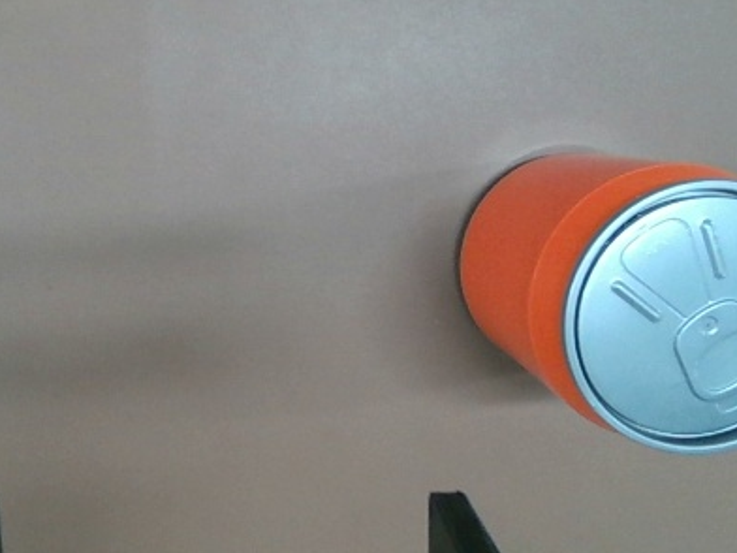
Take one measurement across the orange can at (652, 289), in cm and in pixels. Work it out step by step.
True size ≈ 16.9 cm
Opposite edges: (592, 418), (711, 166)
Apparent size = sqrt((711 - 592)^2 + (418 - 166)^2) = 279 px
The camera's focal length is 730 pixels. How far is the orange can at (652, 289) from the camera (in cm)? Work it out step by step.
Depth = focal length * true size / apparent size = 730 * 16.9 / 279 = 44.2 cm
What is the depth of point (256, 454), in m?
0.66
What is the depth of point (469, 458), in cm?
66.0
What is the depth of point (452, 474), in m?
0.66
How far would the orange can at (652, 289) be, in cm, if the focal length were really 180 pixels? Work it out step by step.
Depth = focal length * true size / apparent size = 180 * 16.9 / 279 = 10.9 cm
